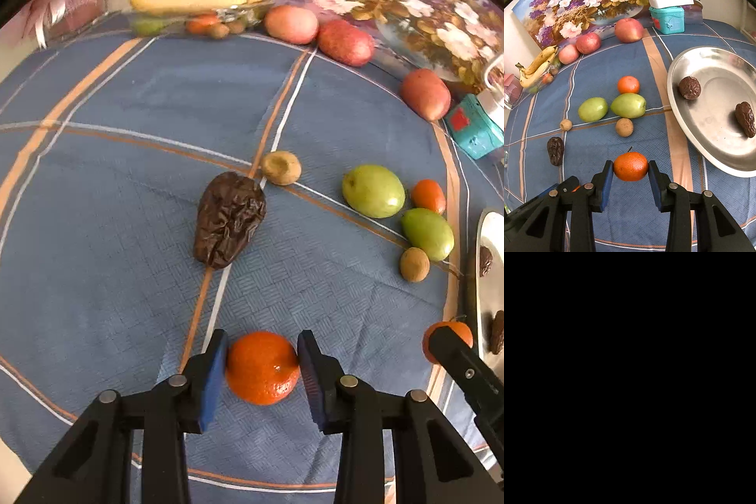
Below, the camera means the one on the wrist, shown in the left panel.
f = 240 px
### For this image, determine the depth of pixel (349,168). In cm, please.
17.3 cm

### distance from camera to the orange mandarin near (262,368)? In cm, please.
10.4 cm

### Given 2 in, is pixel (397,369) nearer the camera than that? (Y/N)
N

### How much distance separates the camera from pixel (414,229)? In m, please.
0.149 m

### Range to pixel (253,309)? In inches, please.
5.3 in

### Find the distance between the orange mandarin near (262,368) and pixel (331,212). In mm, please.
112 mm

